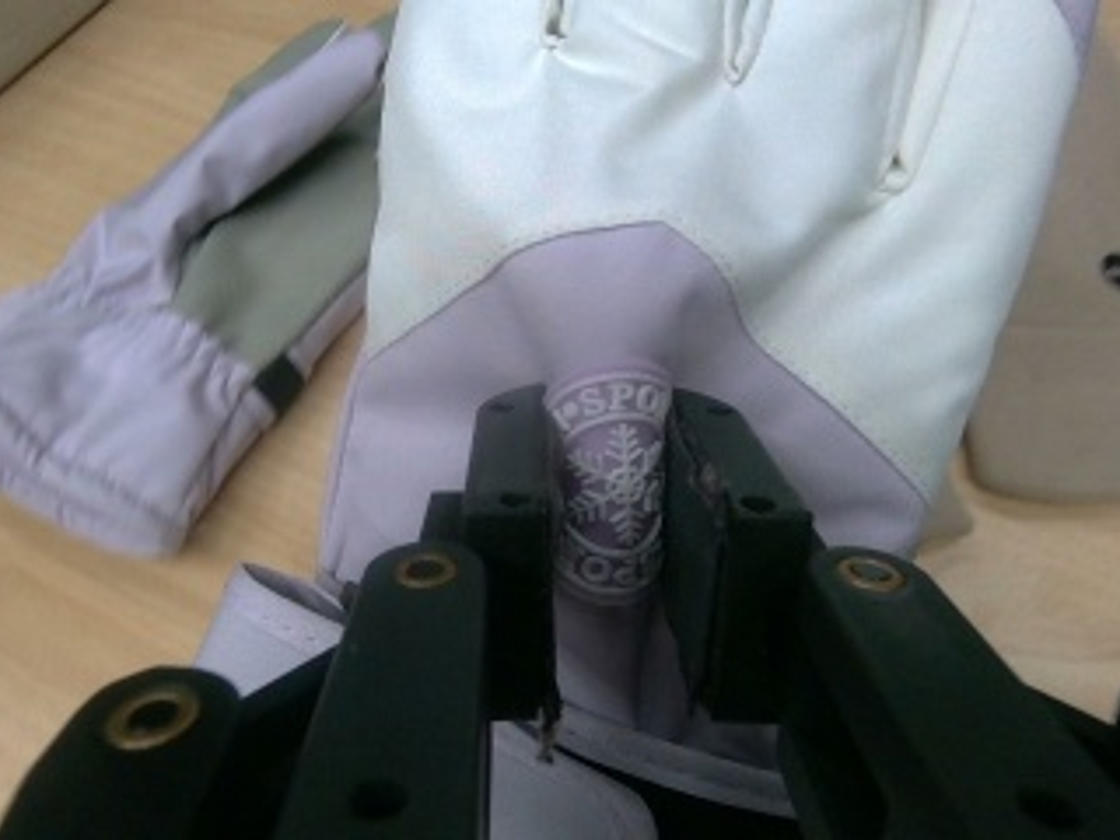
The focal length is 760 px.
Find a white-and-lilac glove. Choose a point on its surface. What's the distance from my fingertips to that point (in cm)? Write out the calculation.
Where the fingertips would meet: at (587, 463), depth ~ 11.2 cm
White-and-lilac glove: at (712, 201), depth ~ 10.1 cm
Ahead = object depth - fingertip depth = 10.1 - 11.2 = -1.1 cm
Right of the fingertips ~ 1.6 cm
Down from the fingertips ~ -3.5 cm
Distance = sqrt(ahead**2 + right**2 + down**2) = sqrt((-1.1)**2 + 1.6**2 + (-3.5)**2) = 4.0 cm
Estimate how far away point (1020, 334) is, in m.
0.235
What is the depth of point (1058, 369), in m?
0.229
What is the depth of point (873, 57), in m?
0.109
